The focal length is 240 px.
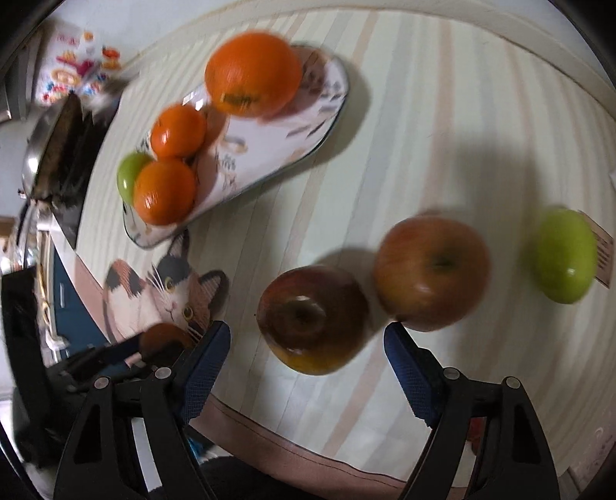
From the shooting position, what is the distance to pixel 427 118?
143 millimetres

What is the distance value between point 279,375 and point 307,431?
0.06 metres

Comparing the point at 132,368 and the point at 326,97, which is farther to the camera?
the point at 326,97

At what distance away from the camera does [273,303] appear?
0.342ft

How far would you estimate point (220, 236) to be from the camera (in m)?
0.20

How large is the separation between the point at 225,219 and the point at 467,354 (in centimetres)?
22.1

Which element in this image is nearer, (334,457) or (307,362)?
(307,362)

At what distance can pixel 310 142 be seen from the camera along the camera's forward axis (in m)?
0.15

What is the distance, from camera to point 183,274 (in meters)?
0.21

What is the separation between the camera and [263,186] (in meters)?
0.19

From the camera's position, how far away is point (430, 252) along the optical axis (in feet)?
0.28

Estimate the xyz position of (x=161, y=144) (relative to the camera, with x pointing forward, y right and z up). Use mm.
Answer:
(169, -134, 107)

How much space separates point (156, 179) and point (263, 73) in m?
0.12

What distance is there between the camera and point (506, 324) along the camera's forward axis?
0.12 metres

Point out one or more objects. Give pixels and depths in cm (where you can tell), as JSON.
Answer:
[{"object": "red apple", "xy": [311, 319], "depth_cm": 9.5}, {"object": "metal pan", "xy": [51, 154]}, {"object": "paper tag", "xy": [602, 254]}, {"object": "green fruit", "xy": [564, 255]}, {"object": "colourful package", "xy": [73, 73]}, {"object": "plate", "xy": [327, 103], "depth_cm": 15.3}]

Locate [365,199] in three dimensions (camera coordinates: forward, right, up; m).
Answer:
(0.159, 0.041, 0.043)

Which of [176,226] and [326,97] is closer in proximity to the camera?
[326,97]

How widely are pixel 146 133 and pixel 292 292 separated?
0.36 m
